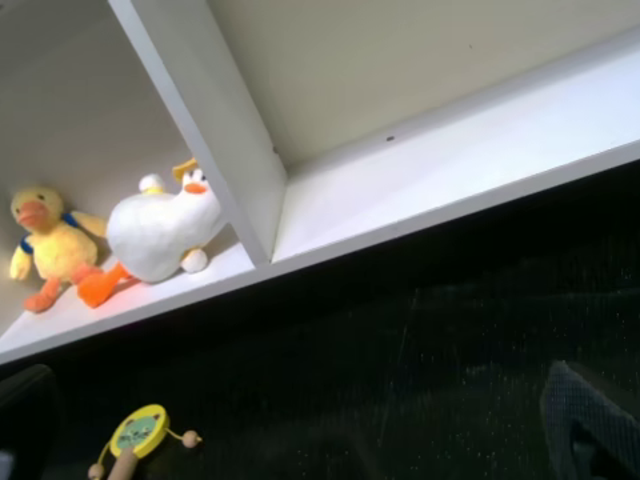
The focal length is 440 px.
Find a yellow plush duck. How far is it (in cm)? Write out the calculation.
Location: (58, 246)
Edges: (56, 299), (58, 195)
Span in pixels = √((58 - 56)² + (299 - 195)²) = 104 px
Real span ≈ 11.4 cm
Depth = focal length · real span / span in pixels = 440 · 11.4 / 104 = 48.2 cm
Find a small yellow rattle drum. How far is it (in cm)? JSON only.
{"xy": [143, 428], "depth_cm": 35.1}
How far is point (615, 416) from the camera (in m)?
0.069
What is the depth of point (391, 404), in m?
0.282
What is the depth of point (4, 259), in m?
0.483
